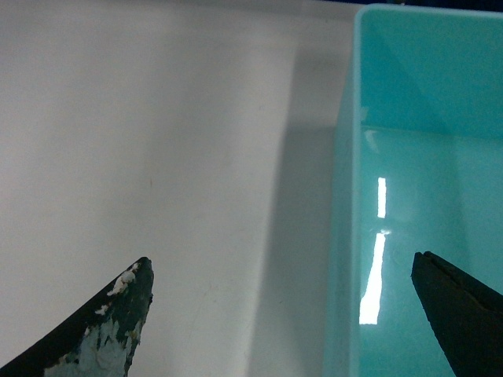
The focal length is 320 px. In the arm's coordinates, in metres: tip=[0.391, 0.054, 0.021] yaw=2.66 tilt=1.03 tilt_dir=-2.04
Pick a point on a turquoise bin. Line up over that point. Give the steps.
Turquoise bin: pixel (418, 176)
Where the gripper would land: (279, 315)
Gap right in the picture ~ 0.112 m
Gap up in the picture ~ 0.098 m
Picture right, in the arm's axes = (cos(yaw), sin(yaw)) = (cos(2.66), sin(2.66)) = (-0.886, 0.463)
Picture up, in the arm's axes = (-sin(yaw), cos(yaw)) = (-0.463, -0.886)
Move = gap right * picture right + gap up * picture up = 0.112 * (-0.886, 0.463) + 0.098 * (-0.463, -0.886) = (-0.145, -0.035) m
Target = tip + move = (0.391, 0.054) + (-0.145, -0.035) = (0.246, 0.019) m
Length of the move = sqrt((-0.145)**2 + (-0.035)**2) = 0.149 m
Already lined up (within 0.02 m)? 0.149 >= 0.02, so no
